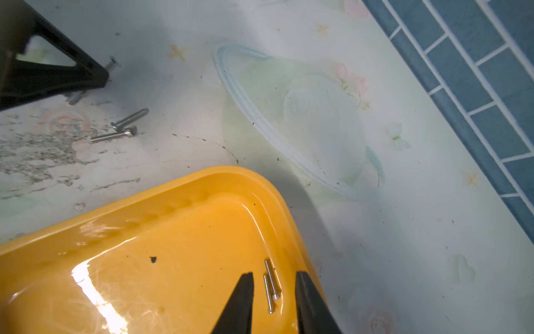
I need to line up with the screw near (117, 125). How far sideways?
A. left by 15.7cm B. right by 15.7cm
A.
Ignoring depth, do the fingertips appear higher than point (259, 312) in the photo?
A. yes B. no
A.
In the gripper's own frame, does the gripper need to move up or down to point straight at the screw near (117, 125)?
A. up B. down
A.
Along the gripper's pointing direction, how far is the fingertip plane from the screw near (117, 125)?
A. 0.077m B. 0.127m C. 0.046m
B.
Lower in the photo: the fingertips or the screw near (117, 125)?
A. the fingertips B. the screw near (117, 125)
A.
